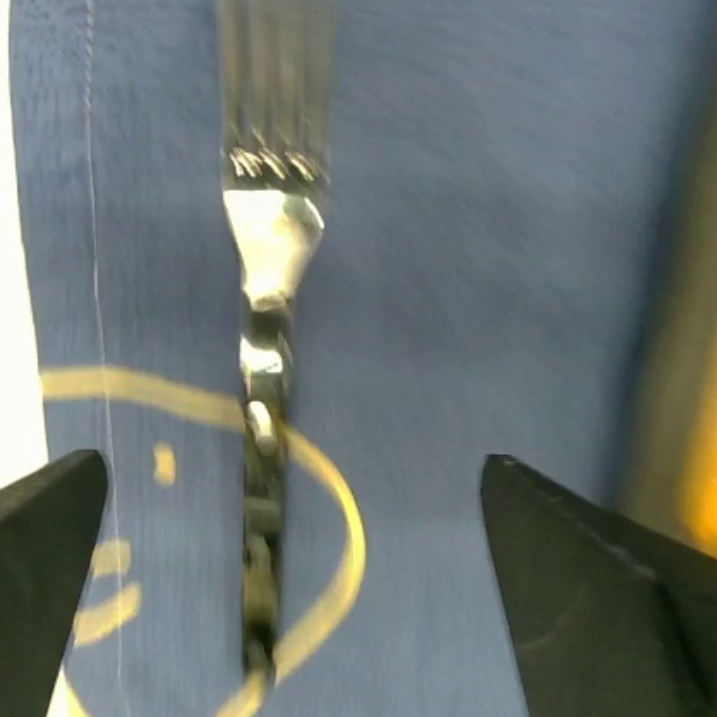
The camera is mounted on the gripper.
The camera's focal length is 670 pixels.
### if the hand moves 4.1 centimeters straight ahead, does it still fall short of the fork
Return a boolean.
True

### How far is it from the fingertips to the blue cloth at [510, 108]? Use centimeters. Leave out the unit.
11.1

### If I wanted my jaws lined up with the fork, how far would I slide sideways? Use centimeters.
left 0.6

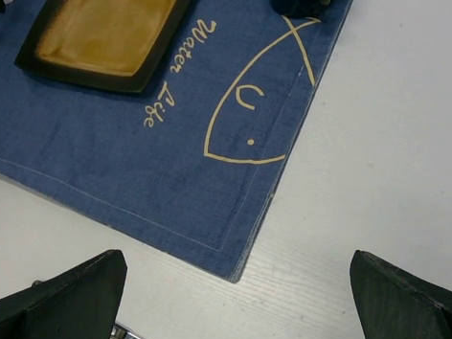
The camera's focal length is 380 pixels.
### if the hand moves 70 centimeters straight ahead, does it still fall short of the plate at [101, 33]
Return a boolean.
False

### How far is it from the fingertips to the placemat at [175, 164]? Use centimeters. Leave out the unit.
25.7

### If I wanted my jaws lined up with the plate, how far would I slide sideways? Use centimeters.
left 17.3

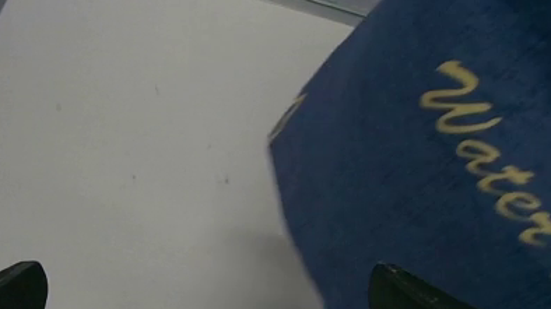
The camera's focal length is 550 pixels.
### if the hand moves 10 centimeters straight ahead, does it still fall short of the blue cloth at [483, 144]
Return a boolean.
False

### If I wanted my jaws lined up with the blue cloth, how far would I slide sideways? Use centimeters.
right 11.1

